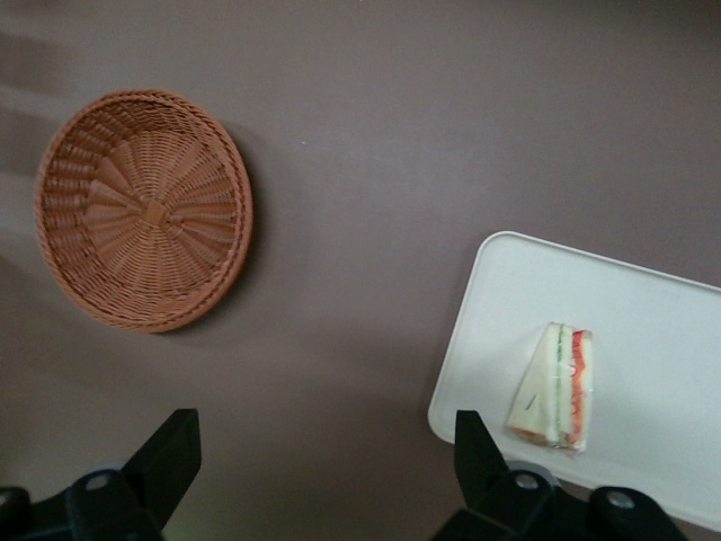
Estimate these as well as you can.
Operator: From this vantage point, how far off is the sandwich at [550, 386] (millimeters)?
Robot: ~461 mm
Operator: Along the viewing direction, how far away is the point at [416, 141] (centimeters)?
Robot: ~52.7 cm
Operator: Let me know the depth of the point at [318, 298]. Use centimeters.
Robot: ~55.7 cm
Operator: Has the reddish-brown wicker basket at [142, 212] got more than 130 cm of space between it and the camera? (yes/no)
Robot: No
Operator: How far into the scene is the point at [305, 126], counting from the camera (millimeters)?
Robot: ~545 mm
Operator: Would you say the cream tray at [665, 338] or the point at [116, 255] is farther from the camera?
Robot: The point at [116, 255]
